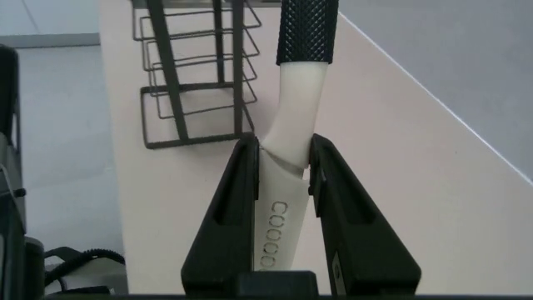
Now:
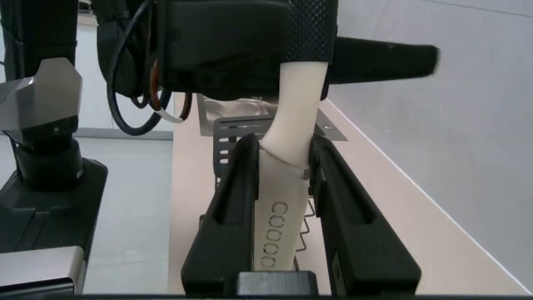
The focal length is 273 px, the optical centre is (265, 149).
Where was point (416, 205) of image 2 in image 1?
[374, 60]
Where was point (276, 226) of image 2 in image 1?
moved
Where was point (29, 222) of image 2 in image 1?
out of view
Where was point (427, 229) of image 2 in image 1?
[383, 80]
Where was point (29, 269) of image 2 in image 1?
out of view
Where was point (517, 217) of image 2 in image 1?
[469, 60]
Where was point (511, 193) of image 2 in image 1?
[467, 36]
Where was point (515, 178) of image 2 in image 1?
[474, 18]
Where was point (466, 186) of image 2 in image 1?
[425, 38]
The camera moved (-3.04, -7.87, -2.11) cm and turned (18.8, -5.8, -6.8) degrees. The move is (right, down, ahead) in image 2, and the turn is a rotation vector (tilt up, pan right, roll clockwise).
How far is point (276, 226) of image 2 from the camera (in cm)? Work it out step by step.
Same point in image 1: it moved, so can't triangulate
Depth ≈ 12.8 cm
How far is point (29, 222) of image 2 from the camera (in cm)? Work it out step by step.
Same point in image 1: out of view, so can't triangulate
Depth ≈ 38.9 cm
